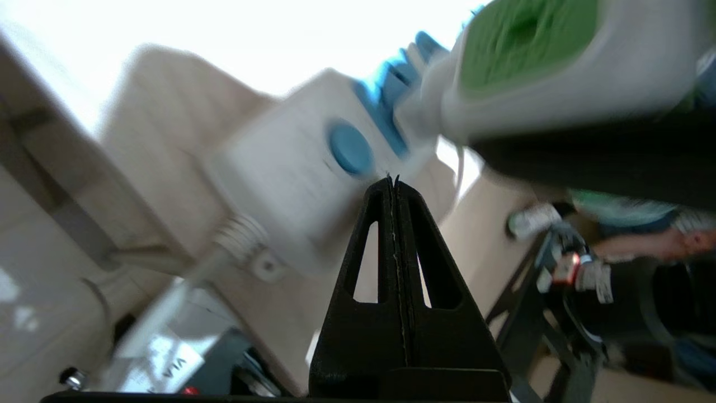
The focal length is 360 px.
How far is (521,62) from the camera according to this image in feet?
0.331

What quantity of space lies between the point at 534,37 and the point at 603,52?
2.2cm

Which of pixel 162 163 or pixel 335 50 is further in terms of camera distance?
pixel 335 50

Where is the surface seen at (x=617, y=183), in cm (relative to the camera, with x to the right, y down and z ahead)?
(6.0, -0.5, 8.4)

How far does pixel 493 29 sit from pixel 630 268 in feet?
1.167

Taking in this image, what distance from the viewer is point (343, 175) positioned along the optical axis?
0.130 m

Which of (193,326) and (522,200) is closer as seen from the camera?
(193,326)

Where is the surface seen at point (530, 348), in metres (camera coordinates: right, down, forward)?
(0.177, 0.146, 0.370)

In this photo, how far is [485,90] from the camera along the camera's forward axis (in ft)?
0.355

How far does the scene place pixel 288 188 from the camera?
11.6cm

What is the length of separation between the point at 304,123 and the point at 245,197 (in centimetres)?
3.2

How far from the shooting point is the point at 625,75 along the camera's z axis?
0.082m

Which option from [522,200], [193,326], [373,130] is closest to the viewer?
[373,130]

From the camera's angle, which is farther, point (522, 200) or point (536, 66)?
point (522, 200)

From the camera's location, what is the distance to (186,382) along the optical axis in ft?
1.876

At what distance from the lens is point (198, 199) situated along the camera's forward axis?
0.126 m

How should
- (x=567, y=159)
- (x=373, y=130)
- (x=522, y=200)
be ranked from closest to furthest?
(x=567, y=159) < (x=373, y=130) < (x=522, y=200)

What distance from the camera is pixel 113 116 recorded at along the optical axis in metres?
0.115

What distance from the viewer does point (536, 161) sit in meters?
0.096

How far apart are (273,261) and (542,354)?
36.7 centimetres

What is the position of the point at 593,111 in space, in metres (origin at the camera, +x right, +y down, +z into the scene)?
(0.057, -0.023, 0.088)

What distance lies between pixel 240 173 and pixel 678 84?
111mm
